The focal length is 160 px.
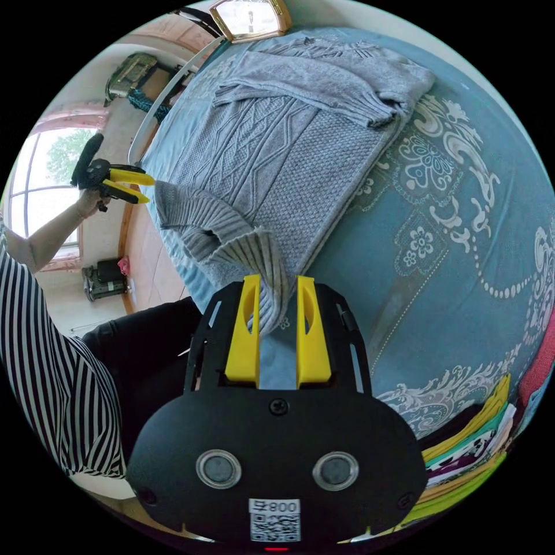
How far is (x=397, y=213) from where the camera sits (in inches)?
6.26

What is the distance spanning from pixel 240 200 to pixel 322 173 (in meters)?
0.14

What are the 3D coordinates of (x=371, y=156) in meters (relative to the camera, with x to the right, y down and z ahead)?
(0.115, -0.157, 0.147)

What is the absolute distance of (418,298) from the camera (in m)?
0.16

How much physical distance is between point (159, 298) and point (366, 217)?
2.30 m

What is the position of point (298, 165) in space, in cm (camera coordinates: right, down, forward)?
(2.7, -16.8, 19.8)

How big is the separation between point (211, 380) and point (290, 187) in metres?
0.24

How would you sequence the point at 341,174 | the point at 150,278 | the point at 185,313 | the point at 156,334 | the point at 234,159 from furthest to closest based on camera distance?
the point at 150,278
the point at 185,313
the point at 156,334
the point at 234,159
the point at 341,174

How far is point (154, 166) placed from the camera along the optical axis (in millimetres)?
412

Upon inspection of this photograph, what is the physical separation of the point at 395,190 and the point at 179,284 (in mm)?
1747

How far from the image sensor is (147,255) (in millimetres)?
1813

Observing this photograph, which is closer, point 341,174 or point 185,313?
point 341,174

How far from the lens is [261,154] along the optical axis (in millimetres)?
218

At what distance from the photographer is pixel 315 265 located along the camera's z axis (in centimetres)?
21.9

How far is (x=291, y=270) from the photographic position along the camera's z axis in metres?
0.22

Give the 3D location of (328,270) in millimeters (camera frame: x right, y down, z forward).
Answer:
(66, -15, 211)

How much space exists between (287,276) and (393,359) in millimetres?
196

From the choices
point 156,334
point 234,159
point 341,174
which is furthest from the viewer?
point 156,334

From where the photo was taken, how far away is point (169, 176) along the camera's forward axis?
352 millimetres

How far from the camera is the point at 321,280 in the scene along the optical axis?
21.8cm

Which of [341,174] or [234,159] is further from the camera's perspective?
[234,159]

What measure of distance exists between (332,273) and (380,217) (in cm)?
9.7

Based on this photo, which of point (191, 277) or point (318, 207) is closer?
point (318, 207)
